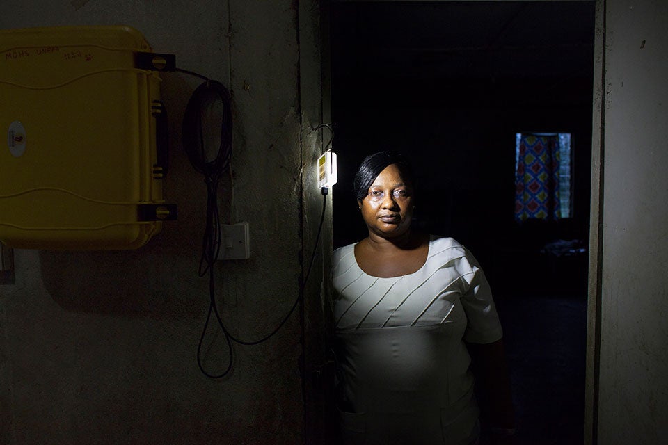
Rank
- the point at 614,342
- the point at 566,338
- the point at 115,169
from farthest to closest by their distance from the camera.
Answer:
the point at 566,338, the point at 614,342, the point at 115,169

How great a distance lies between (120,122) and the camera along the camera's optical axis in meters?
1.16

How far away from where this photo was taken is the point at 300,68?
138cm

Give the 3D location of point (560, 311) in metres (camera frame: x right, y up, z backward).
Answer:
(3.13, -1.24, -5.55)

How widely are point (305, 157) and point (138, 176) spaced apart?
0.54 m

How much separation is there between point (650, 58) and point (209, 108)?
4.64ft

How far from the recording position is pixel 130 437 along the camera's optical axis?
1.44 m

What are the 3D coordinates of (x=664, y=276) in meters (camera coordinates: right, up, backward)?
(1.00, -0.16, -1.21)

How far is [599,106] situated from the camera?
139cm

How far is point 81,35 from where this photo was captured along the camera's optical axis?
1.15 metres

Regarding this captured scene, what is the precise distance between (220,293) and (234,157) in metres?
0.48

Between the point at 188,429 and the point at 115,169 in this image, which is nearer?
the point at 115,169

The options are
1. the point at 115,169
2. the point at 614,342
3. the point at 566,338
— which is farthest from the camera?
the point at 566,338

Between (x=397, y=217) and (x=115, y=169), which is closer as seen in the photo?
(x=115, y=169)

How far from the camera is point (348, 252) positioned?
1.74 metres

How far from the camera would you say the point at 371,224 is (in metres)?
1.65

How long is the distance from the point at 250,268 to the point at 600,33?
1466mm

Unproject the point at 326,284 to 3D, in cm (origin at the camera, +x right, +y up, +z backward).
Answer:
(-3, -23, -149)

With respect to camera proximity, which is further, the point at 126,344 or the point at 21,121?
the point at 126,344

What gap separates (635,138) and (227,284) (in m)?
1.42

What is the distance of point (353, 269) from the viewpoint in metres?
1.64

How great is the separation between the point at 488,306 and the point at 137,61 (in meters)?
1.49

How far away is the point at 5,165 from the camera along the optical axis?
1.20 metres
